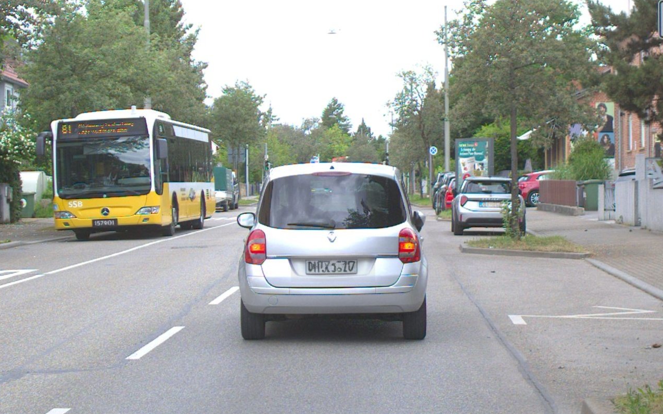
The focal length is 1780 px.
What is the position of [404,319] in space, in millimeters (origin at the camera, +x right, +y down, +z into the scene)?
(632, 971, 15475)

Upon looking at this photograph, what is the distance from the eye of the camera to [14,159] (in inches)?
2114

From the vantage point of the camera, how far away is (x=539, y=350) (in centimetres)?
1470

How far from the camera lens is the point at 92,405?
1147cm

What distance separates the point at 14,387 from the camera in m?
12.5

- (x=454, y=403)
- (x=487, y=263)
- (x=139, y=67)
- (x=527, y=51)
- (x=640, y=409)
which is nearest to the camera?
(x=640, y=409)

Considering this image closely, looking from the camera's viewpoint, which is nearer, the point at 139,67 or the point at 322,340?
the point at 322,340

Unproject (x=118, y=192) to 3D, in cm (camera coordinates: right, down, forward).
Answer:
(-502, -35, 4192)

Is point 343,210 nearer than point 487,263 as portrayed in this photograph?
Yes

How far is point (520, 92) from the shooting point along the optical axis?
34703 mm

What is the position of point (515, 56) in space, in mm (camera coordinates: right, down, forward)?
(3363, -2726, 32661)

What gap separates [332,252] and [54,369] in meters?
2.62

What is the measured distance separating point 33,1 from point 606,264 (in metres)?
12.7

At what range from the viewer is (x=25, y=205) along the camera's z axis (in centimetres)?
5411

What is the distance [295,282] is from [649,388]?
12.0ft

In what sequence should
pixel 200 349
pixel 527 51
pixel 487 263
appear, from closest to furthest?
pixel 200 349
pixel 487 263
pixel 527 51

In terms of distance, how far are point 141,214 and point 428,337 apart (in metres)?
27.1

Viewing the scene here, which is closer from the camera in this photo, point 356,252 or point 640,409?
point 640,409

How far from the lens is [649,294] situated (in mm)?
21774

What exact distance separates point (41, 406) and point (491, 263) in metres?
16.8

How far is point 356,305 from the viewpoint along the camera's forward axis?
14820mm

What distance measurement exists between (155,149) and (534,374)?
1238 inches

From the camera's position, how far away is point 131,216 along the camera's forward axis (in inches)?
1648
